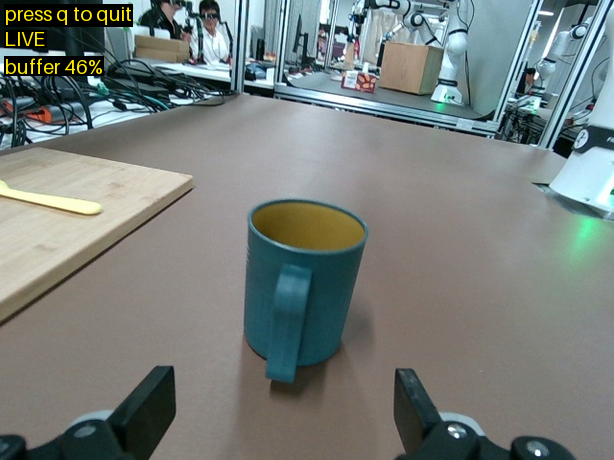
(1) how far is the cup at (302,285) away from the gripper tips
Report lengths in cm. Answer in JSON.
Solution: {"estimate_cm": 6}
